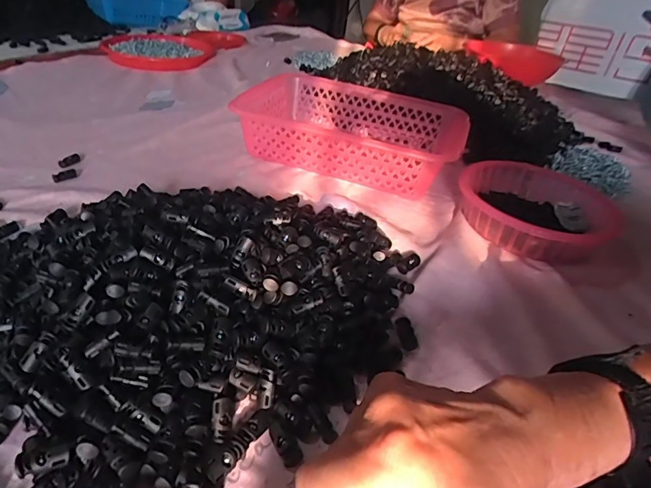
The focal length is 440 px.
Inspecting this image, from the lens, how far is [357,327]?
349mm

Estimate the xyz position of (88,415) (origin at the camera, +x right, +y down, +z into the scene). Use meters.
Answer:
(-0.140, 0.102, 0.250)

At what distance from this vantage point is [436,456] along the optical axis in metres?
0.192

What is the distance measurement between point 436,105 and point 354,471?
0.589 metres

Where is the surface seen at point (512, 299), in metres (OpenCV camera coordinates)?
(0.177, 0.053, 0.436)

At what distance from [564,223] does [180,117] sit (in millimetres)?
577

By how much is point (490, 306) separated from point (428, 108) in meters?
0.361

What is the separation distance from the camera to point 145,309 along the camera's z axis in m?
0.299

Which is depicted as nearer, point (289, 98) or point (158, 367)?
point (158, 367)

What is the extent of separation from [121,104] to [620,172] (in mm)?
797

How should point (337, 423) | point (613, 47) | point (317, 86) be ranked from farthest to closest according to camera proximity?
point (613, 47), point (317, 86), point (337, 423)

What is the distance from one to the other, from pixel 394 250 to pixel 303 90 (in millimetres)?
365

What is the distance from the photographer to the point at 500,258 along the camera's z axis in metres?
0.491

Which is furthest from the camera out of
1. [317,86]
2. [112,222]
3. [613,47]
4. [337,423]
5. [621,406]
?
[613,47]

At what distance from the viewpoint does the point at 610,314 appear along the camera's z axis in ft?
1.441

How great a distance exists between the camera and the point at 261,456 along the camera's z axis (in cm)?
27.8

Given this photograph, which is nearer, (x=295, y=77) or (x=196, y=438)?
(x=196, y=438)

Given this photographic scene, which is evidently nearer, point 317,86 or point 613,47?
point 317,86

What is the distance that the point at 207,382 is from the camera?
29.4 cm

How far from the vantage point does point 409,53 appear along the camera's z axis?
86.0 cm

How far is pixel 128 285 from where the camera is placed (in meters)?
0.311

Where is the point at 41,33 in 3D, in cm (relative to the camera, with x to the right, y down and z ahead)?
(-65.0, -48.3, 96.0)

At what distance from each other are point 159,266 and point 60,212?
7.28 inches
